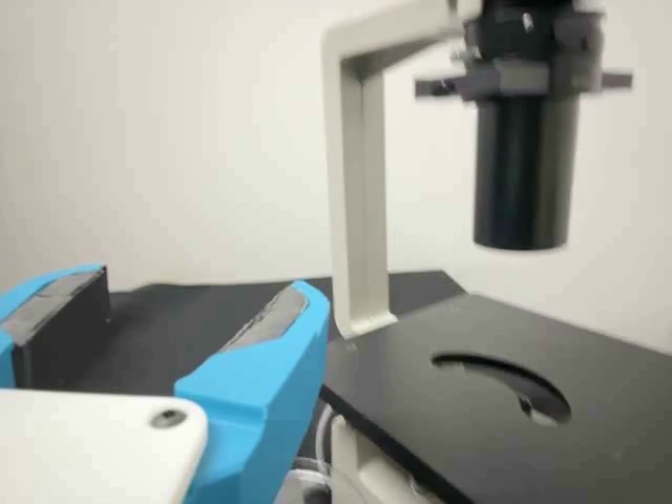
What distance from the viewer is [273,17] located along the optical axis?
27.18 inches

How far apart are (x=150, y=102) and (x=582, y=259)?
78.3 cm

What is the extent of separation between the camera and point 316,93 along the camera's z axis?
28.52 inches

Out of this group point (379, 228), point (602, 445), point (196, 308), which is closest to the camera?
point (602, 445)

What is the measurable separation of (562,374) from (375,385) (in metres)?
0.095

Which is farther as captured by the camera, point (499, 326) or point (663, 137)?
point (663, 137)

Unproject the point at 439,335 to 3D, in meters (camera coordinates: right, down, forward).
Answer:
(0.067, 0.051, 0.285)

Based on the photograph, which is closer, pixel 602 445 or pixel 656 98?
pixel 602 445

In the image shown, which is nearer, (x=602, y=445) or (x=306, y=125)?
(x=602, y=445)

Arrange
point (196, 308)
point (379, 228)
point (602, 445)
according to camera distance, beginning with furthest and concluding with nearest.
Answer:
point (196, 308)
point (379, 228)
point (602, 445)

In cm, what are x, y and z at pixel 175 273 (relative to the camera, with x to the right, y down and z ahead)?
(-27.6, 3.7, 81.2)

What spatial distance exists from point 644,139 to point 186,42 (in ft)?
2.432

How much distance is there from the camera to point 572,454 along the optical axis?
0.605 feet

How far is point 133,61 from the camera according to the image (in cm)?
70.1

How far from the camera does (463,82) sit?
18.0 centimetres

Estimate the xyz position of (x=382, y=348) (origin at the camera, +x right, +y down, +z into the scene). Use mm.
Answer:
(31, 57, 275)

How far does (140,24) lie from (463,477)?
29.21 inches

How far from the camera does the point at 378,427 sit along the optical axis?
0.686ft

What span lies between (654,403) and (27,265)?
0.901m

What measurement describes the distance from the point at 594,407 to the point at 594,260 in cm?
72.0

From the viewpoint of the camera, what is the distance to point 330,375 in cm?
25.1

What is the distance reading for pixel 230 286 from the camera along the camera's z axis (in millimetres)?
704

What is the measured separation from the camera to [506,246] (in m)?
0.218
